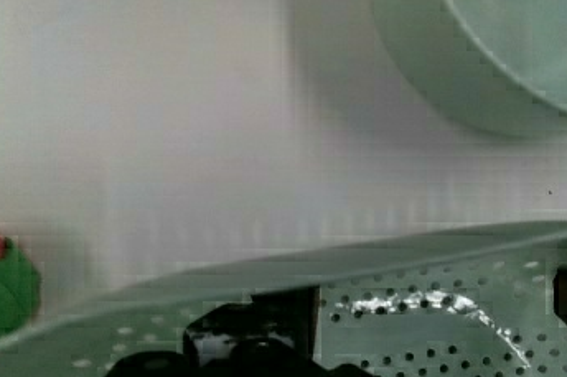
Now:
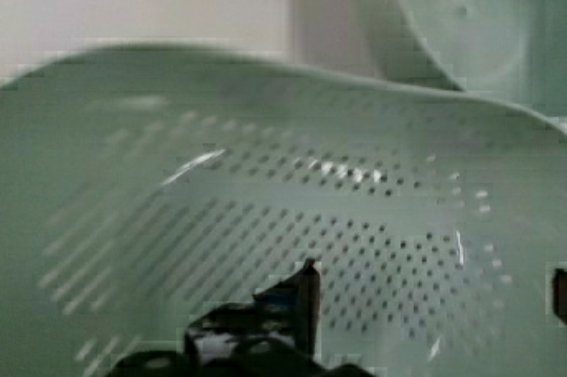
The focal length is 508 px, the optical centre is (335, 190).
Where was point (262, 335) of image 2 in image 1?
on the gripper
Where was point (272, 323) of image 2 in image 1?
on the gripper
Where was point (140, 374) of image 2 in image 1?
on the gripper
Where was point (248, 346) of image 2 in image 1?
on the gripper
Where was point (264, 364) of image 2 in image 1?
on the gripper
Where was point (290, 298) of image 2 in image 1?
on the gripper
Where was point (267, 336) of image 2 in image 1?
on the gripper
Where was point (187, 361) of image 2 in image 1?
on the gripper
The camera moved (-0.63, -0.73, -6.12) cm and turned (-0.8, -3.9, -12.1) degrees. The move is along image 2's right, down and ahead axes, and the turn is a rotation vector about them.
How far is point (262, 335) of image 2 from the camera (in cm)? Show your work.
Same point in image 1: it moves with the camera, so can't triangulate
Depth by eye ≈ 10.8 cm
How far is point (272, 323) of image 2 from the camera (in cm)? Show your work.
Same point in image 1: it moves with the camera, so can't triangulate
Depth by eye ≈ 11.5 cm
